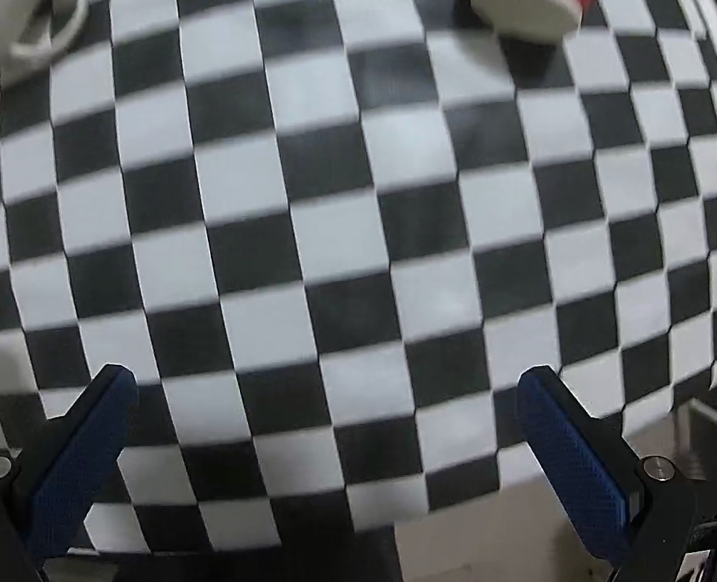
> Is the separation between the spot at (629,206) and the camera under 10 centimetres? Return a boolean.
False
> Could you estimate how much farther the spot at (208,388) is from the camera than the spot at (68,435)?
About 15.7 centimetres
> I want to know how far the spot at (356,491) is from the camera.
About 24.8 centimetres
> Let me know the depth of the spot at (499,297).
About 24.2 centimetres
